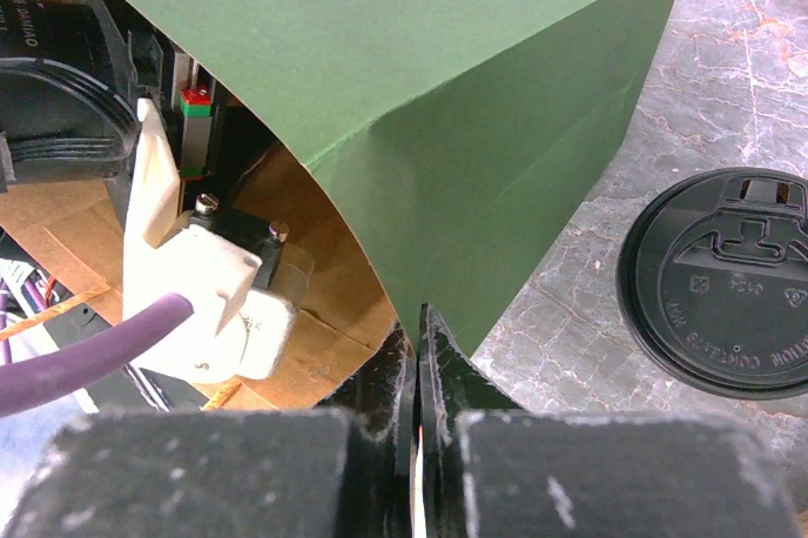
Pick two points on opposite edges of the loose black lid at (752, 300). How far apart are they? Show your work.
True size ≈ 8.5 cm
Opposite edges: (752, 168), (752, 398)
Apparent size = 398 - 168 = 230 px
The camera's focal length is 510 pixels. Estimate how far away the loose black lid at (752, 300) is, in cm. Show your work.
Distance from the camera = focal length · true size / apparent size = 510 · 8.5 / 230 = 18.8 cm
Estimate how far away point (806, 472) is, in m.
0.262
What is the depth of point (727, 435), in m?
0.032
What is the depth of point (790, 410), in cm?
26.9
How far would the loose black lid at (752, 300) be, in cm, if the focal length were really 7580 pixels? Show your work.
Distance from the camera = focal length · true size / apparent size = 7580 · 8.5 / 230 = 280.1 cm
